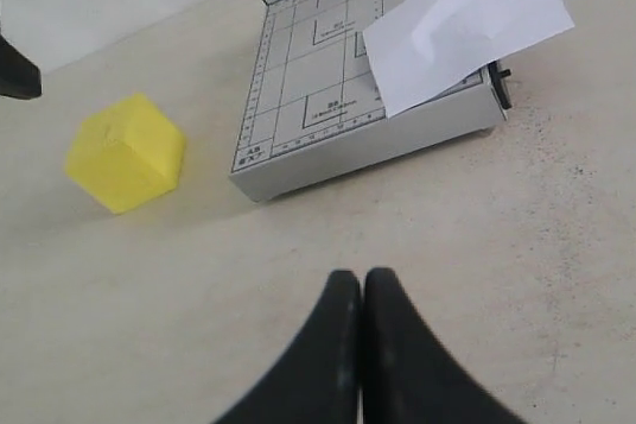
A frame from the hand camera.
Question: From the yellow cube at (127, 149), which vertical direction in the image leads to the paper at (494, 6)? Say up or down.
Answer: Up

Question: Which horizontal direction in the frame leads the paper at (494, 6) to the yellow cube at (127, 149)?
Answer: Left

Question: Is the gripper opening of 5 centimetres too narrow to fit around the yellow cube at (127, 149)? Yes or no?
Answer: Yes

